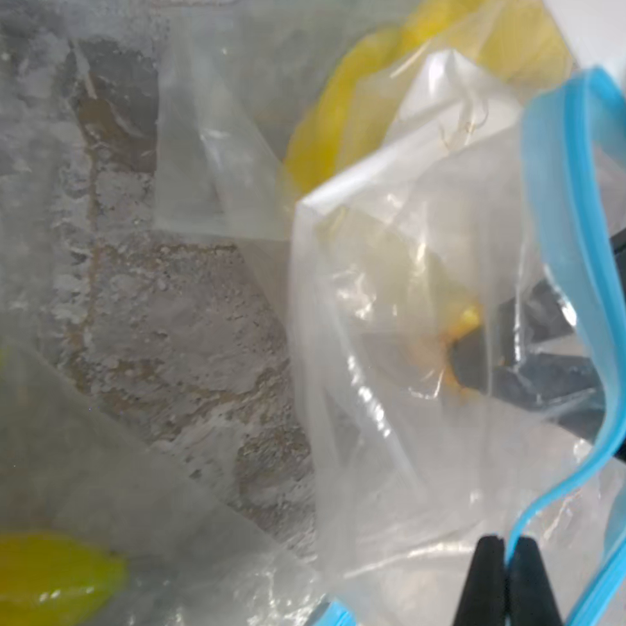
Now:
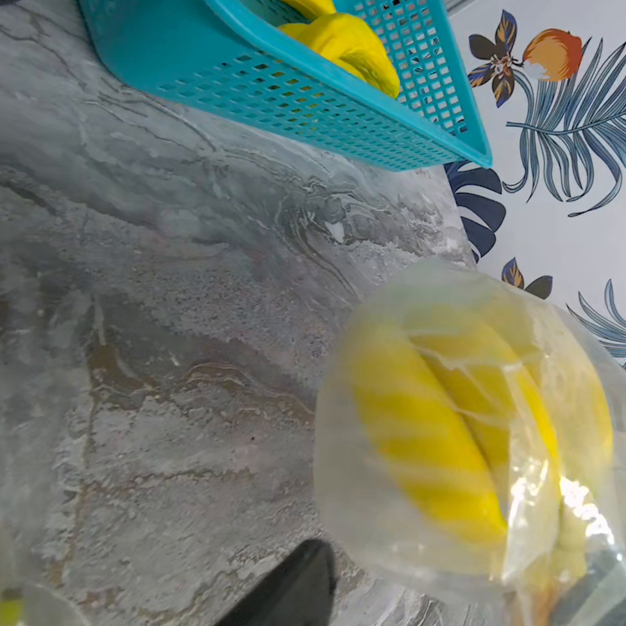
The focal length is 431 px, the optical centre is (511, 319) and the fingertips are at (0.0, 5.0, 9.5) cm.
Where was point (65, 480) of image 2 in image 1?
[70, 241]
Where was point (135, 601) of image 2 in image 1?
[180, 376]
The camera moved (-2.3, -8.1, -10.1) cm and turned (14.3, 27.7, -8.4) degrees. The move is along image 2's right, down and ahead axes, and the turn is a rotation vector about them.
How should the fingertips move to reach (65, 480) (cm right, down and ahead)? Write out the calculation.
In image 1: (70, 241)
Lens distortion: small
Corrected for the turn = (70, 241) rotated by (-14.3, -27.7, 8.4) degrees = (-777, 154)
Shift in x = -777 - 65 = -842 px
Pixels from centre = -777 - 511 = -1288 px
Depth = (focal length * move right - pixels from centre * move ahead) / shift = (431 * (-2.3) - (-1288) * (-10.1)) / (-842) = (-991.3 - 13008.8) / (-842) = -14000.1 / (-842) = 16.6 cm
Right of the camera ≈ -17.2 cm
Down from the camera ≈ 5.9 cm
From the fingertips = (right, down, depth) - fingertips = (-17.2, 5.9, 16.6) - (0.0, 5.0, 9.5) = (-17.2, 0.9, 7.1) cm
Between the fingers? no
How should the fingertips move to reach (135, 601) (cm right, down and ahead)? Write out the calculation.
In image 1: (180, 376)
Lens distortion: small
Corrected for the turn = (180, 376) rotated by (-14.3, -27.7, 8.4) degrees = (-526, 477)
Shift in x = -526 - 135 = -661 px
Pixels from centre = -526 - 511 = -1037 px
Depth = (focal length * move right - pixels from centre * move ahead) / shift = (431 * (-2.3) - (-1037) * (-10.1)) / (-661) = (-991.3 - 10473.7) / (-661) = -11465 / (-661) = 17.3 cm
Right of the camera ≈ -15.1 cm
Down from the camera ≈ 10.6 cm
From the fingertips = (right, down, depth) - fingertips = (-15.1, 10.6, 17.3) - (0.0, 5.0, 9.5) = (-15.1, 5.6, 7.8) cm
Between the fingers? no
